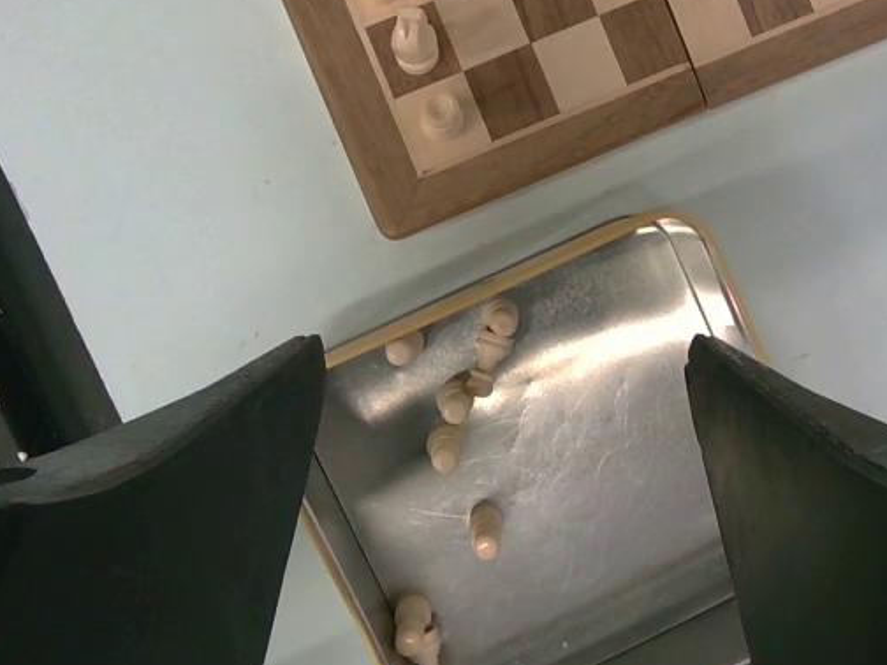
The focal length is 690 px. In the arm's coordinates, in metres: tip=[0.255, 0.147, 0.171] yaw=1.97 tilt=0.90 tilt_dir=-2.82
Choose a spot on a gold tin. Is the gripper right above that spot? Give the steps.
Gold tin: pixel (520, 271)
Spot straight below the gripper: (475, 315)
Offset right in the picture ≈ 0.014 m
Offset up in the picture ≈ 0.019 m
Picture right, in the arm's axes = (cos(yaw), sin(yaw)) = (cos(1.97), sin(1.97)) = (-0.389, 0.921)
Picture up, in the arm's axes = (-sin(yaw), cos(yaw)) = (-0.921, -0.389)
Move = offset right * picture right + offset up * picture up = 0.014 * (-0.389, 0.921) + 0.019 * (-0.921, -0.389) = (-0.023, 0.006) m
Target = tip + move = (0.255, 0.147) + (-0.023, 0.006) = (0.232, 0.153) m
Length of the move = sqrt((-0.023)^2 + 0.006^2) = 0.024 m
Lined up (within 0.02 m)? 0.024 >= 0.02, so no
